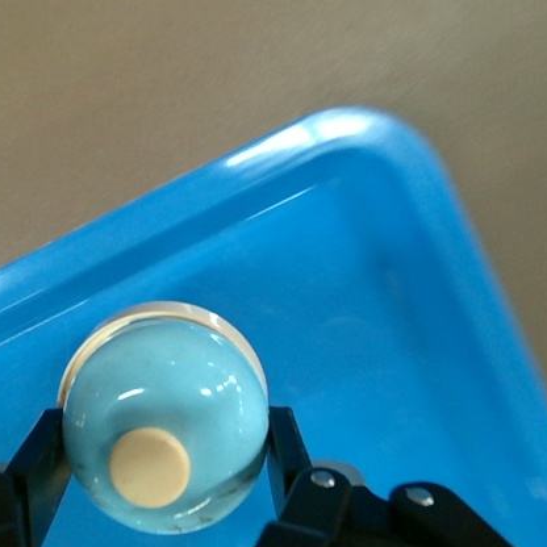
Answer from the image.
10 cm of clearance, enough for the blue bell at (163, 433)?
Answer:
Yes
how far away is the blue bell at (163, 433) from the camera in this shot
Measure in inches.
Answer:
4.9 in
